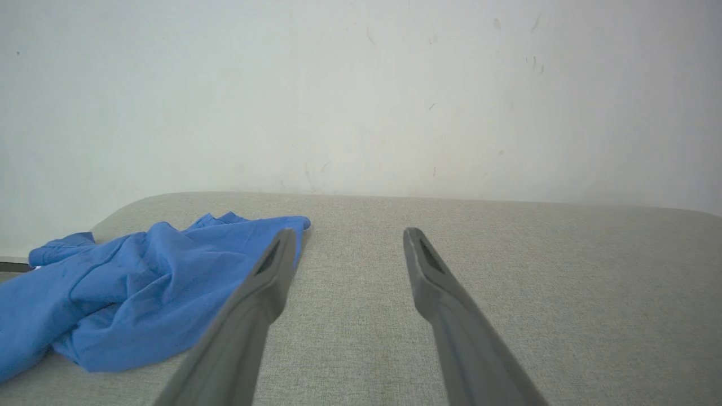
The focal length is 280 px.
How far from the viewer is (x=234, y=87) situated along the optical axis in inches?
19.92

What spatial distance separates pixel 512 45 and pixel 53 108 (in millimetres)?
871

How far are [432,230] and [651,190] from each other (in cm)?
60.2

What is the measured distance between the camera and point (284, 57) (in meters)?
0.48

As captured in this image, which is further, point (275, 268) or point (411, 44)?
point (411, 44)

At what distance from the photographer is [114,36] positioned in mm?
463

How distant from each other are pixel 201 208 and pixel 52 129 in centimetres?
45.8

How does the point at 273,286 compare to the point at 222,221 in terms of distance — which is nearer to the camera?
the point at 273,286

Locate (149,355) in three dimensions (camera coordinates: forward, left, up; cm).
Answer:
(19.9, 15.1, -11.6)

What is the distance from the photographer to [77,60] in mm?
483

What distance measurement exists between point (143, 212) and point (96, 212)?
0.40 meters

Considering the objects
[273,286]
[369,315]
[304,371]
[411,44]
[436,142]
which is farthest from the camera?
[436,142]

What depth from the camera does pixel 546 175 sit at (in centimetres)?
57.5

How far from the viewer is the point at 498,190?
0.60 meters

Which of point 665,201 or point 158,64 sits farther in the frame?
point 665,201

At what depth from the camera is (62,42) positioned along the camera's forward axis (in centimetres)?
46.8

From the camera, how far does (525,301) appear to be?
26.0 cm

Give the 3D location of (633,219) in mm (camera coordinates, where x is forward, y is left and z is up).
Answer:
(414, -426, -34)

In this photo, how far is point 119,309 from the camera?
192 millimetres

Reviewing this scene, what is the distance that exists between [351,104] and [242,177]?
0.28 m

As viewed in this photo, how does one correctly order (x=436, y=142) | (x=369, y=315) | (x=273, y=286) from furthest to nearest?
(x=436, y=142) → (x=369, y=315) → (x=273, y=286)

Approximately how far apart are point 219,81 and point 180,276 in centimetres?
40.1

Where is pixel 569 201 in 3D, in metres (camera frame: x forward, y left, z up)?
(0.604, -0.468, -0.009)
